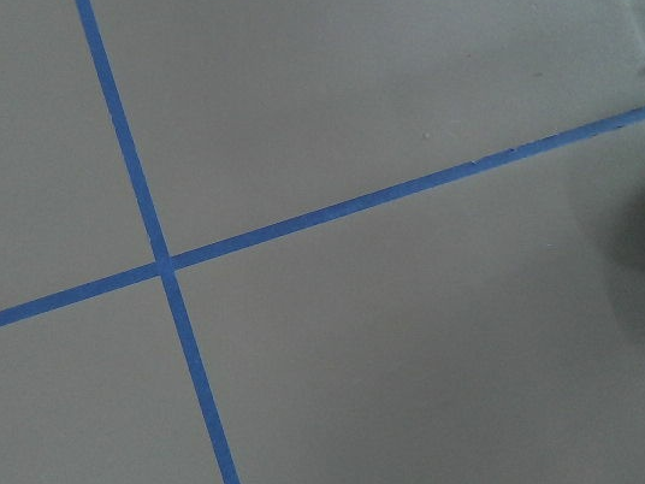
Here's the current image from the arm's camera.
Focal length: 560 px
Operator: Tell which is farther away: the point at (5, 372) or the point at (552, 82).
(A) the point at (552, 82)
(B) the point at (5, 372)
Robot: A
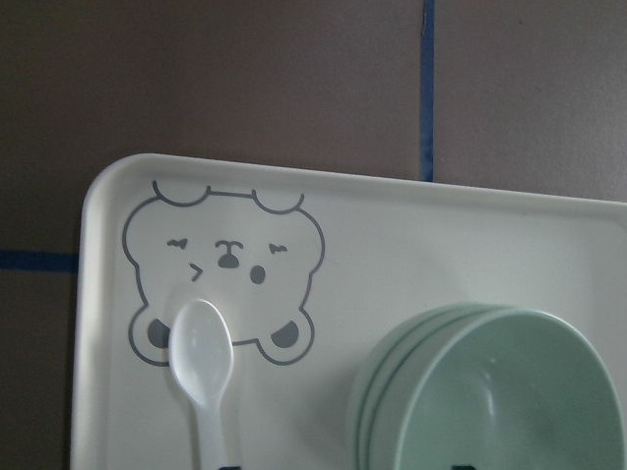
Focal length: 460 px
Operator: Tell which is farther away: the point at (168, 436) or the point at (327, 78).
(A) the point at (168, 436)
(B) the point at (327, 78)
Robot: B
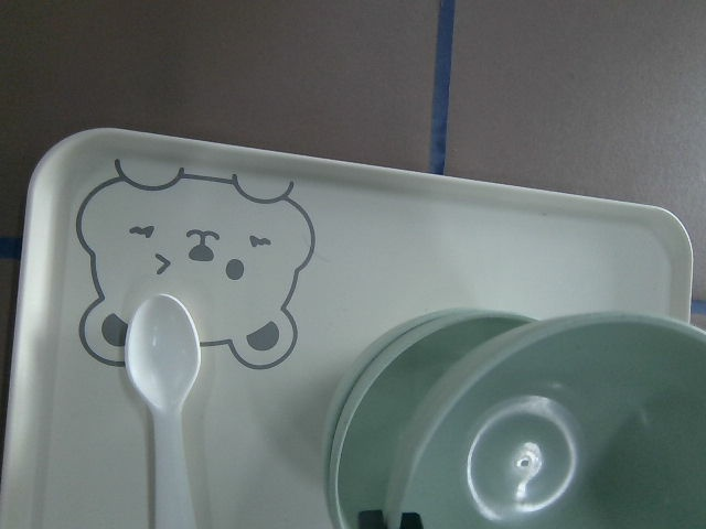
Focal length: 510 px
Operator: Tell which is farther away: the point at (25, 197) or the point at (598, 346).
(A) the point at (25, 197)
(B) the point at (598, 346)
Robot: A
